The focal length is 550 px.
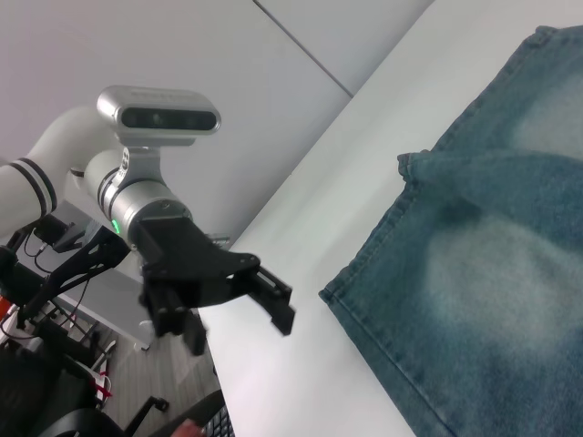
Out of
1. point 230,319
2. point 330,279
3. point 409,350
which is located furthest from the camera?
point 230,319

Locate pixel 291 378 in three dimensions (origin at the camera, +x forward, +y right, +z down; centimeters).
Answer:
(50.3, -0.6, 14.4)

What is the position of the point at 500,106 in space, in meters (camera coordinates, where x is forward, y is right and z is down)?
(0.510, 0.186, -0.105)

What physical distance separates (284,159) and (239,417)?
439 millimetres

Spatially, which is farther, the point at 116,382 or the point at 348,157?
the point at 116,382

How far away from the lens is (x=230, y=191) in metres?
0.85

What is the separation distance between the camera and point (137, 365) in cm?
289.4

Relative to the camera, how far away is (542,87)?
478mm

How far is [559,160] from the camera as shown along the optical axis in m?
0.38

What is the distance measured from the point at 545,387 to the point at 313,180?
507mm

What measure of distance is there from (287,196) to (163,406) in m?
1.75

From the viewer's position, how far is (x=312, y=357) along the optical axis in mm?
495

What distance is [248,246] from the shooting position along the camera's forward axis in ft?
2.68

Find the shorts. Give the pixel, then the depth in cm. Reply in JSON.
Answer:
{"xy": [491, 273], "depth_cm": 38.6}

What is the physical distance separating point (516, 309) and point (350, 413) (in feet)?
0.48

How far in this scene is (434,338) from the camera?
38.9 centimetres

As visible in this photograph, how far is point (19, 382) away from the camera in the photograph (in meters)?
2.05

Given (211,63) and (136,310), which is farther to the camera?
(136,310)
